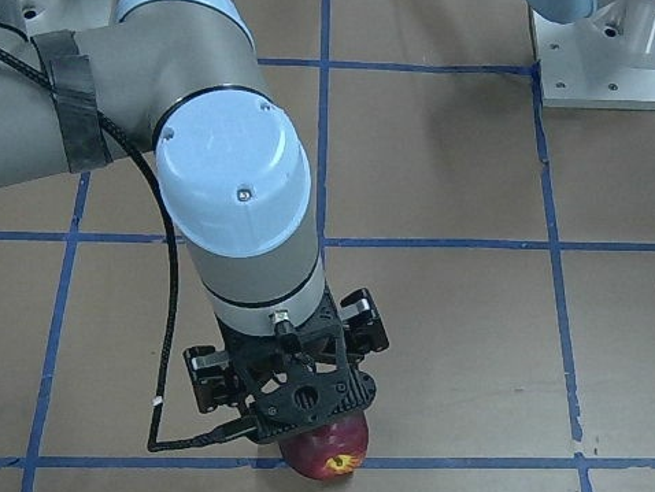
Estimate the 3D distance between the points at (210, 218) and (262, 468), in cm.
40.0
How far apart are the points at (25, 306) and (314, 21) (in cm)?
46.9
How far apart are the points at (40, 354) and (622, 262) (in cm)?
57.9
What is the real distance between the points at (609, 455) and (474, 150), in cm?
36.9
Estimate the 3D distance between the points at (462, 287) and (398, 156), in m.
0.178
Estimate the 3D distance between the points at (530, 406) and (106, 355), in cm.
40.2
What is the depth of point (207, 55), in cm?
53.9
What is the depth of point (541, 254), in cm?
97.9
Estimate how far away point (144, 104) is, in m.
0.539
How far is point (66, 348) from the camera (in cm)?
89.8
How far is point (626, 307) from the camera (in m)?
0.947
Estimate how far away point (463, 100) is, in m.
1.080
